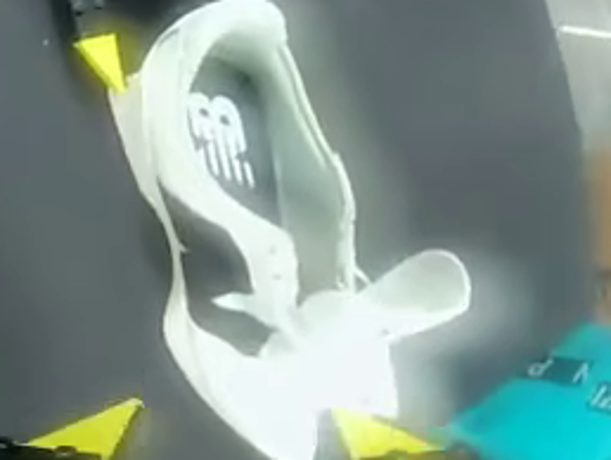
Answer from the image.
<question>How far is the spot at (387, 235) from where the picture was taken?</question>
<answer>about 39.0 cm</answer>
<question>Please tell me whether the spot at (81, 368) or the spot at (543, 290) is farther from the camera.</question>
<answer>the spot at (543, 290)</answer>
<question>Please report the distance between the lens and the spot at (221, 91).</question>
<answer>about 27.2 cm</answer>
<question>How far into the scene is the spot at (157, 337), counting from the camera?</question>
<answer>about 29.9 cm</answer>
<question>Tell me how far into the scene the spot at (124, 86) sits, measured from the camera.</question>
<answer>about 26.3 cm</answer>
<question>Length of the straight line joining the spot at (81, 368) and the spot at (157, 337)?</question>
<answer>about 5.2 cm</answer>
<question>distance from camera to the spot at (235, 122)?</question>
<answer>about 27.8 cm</answer>
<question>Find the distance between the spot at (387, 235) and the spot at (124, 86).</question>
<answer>about 22.6 cm</answer>
